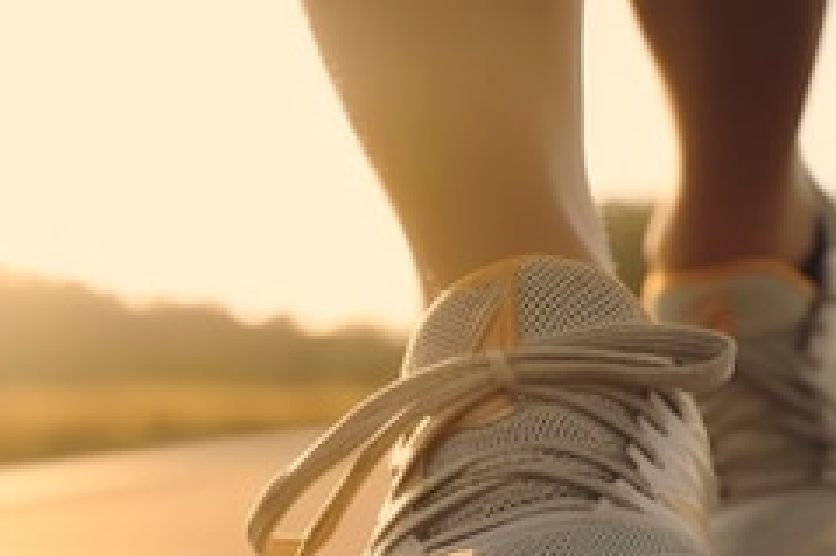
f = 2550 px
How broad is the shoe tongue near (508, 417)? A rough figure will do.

about 70 mm

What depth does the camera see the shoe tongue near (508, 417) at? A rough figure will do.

about 647 mm

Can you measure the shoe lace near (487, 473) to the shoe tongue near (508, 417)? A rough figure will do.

about 20 mm

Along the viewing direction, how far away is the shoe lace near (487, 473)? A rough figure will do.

about 634 mm

